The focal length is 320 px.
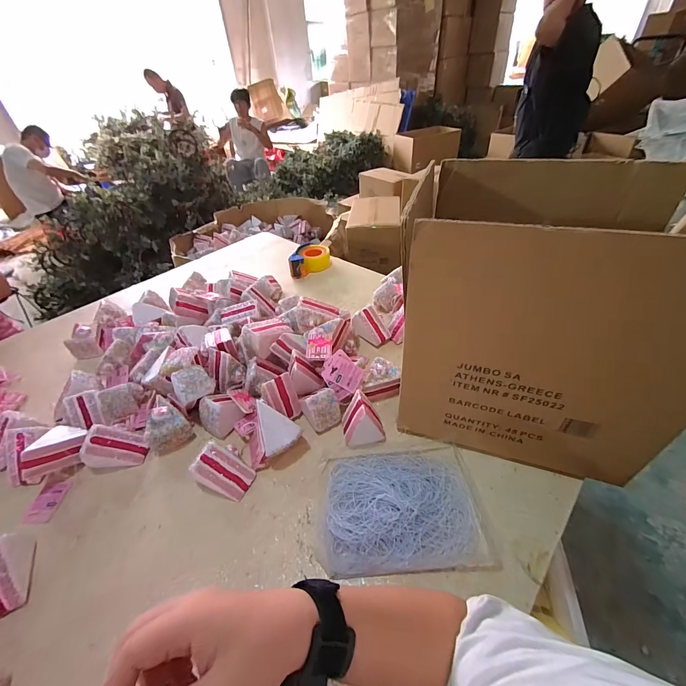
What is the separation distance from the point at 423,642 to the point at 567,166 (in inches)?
23.87

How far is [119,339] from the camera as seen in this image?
721 mm

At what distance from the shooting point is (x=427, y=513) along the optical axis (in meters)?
0.441

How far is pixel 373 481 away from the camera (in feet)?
1.554

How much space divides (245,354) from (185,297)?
0.246 m

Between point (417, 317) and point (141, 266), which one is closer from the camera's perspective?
point (417, 317)

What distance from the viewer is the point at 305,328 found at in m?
0.678

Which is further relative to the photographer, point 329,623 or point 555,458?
point 555,458

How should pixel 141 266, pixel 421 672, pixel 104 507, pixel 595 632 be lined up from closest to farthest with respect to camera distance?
1. pixel 421 672
2. pixel 104 507
3. pixel 595 632
4. pixel 141 266

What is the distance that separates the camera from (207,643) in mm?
197

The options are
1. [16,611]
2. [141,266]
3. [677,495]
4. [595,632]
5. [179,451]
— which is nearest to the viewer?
[16,611]

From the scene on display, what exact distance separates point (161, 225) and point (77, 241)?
0.507m

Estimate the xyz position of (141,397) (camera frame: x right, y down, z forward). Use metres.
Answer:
(-0.394, 0.107, 0.634)

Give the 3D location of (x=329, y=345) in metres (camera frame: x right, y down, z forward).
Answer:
(-0.025, 0.005, 0.603)

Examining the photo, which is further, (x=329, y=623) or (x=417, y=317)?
(x=417, y=317)

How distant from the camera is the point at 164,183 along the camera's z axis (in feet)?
7.637

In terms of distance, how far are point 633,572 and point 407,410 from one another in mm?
1155

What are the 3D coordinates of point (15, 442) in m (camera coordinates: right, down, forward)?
(-0.523, 0.159, 0.517)

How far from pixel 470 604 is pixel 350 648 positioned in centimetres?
14.3

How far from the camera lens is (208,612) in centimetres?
20.3

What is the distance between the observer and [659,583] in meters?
1.006

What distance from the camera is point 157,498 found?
503 millimetres

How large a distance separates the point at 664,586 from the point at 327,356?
1.317 metres
